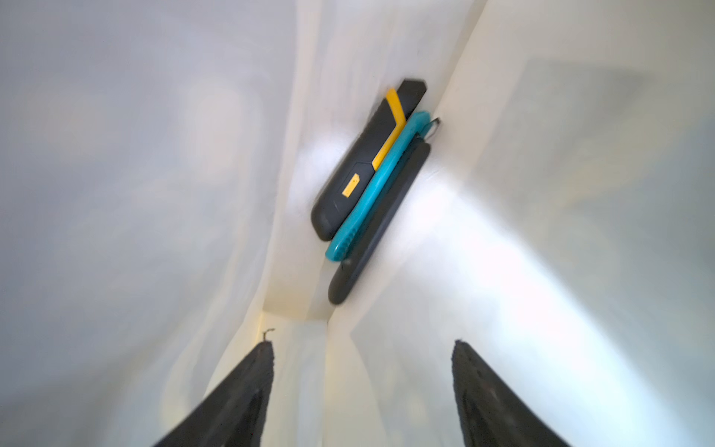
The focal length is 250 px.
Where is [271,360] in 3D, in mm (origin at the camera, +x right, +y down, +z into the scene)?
(-34, 52, 97)

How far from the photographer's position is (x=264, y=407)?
0.294ft

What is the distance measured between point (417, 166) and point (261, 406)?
205mm

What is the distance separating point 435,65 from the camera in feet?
0.738

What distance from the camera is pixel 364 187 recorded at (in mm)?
246

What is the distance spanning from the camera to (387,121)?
0.776ft

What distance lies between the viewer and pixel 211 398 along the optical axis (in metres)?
0.066

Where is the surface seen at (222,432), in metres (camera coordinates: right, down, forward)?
(-0.035, 0.051, 0.064)

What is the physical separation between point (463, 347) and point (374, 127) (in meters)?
0.192

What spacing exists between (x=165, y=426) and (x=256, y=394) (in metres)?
0.249

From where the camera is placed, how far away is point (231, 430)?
0.229ft

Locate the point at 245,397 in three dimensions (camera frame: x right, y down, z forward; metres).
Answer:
(-0.034, 0.050, 0.075)

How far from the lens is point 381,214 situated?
0.809 ft

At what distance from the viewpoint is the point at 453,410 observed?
0.541 feet

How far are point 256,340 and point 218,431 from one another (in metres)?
0.252

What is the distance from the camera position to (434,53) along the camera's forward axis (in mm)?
224

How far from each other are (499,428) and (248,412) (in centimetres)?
7.3
